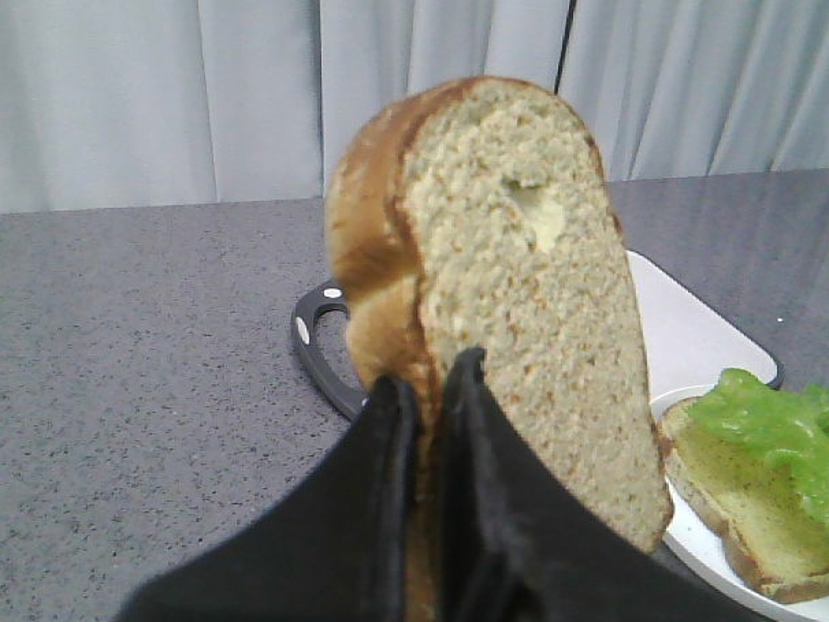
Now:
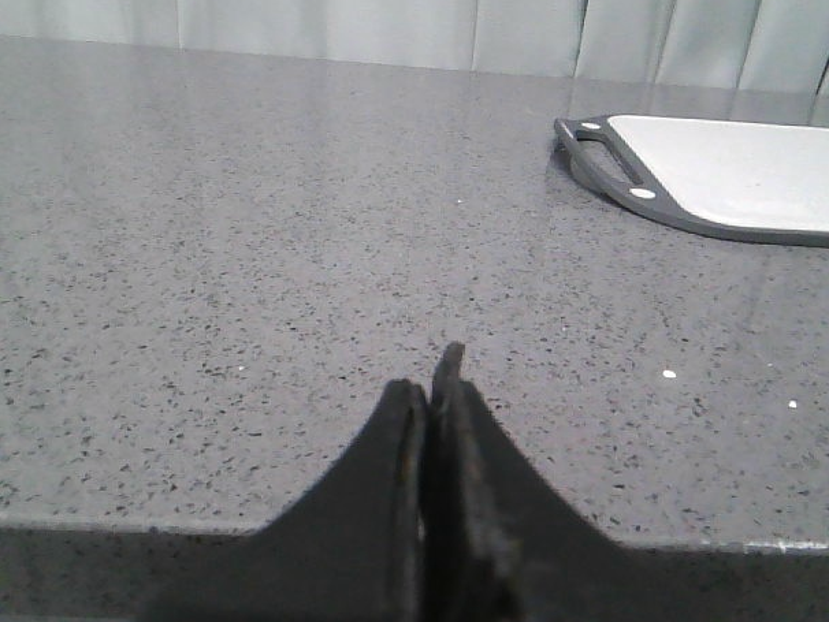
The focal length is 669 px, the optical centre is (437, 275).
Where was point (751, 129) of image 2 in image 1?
hidden
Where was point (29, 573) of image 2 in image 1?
out of view
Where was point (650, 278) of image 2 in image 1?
hidden
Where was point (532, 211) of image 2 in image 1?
[269, 452]
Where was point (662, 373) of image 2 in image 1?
out of view
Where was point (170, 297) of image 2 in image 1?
out of view
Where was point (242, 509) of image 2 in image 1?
out of view
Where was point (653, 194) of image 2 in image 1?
hidden
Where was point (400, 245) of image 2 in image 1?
[127, 557]
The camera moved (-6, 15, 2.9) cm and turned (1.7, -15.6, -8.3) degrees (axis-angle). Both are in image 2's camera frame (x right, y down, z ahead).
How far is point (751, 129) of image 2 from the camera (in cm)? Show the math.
Match in image 1: hidden, so can't triangulate
Estimated depth ≈ 57.1 cm
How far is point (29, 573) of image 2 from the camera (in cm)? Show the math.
Match in image 1: out of view, so can't triangulate
Estimated depth ≈ 17.9 cm
